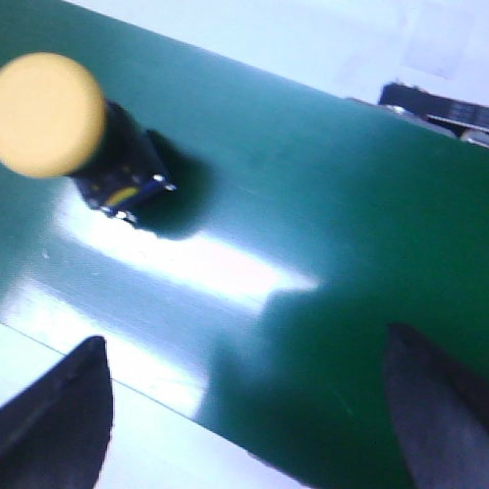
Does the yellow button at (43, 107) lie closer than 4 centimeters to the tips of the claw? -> No.
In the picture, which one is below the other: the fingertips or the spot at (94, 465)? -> The spot at (94, 465).
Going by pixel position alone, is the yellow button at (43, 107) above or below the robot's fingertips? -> Above.
